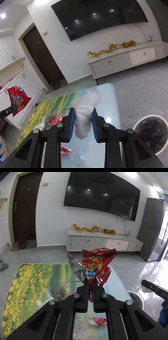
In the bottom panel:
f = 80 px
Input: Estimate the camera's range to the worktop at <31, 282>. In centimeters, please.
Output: 30.0 centimeters
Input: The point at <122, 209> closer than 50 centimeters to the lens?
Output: No
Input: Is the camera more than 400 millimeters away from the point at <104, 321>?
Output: No
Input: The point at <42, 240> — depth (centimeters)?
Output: 133.6 centimeters
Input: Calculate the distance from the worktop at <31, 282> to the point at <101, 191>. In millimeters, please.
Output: 1511 millimeters
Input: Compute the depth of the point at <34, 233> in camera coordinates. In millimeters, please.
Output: 1719 millimeters
